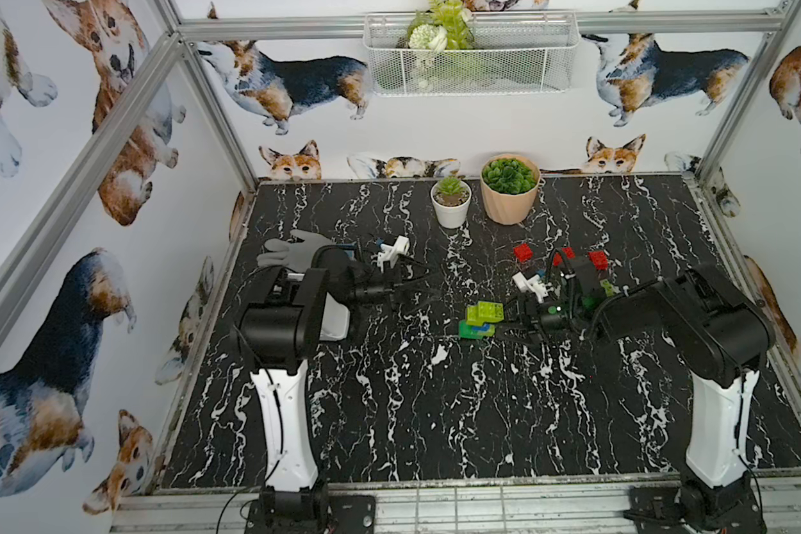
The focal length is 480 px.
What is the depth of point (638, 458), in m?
0.816
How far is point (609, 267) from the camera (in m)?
1.070
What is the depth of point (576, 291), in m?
0.837
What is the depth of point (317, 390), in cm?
89.7
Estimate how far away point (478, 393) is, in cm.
88.6
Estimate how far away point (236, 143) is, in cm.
115.9
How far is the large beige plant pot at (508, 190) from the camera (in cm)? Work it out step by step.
Real span ≈ 13.1 cm
Endpoints: (479, 190), (538, 190)
Apparent span = 538 − 479 = 59 px
Depth = focal length × real span / apparent span = 480 × 13.1 / 59 = 106.6 cm
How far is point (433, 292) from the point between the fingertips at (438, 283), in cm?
4.9
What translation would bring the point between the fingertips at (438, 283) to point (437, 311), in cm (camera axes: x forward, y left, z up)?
9.0, 0.5, -7.2
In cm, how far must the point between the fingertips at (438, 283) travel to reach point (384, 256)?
11.8
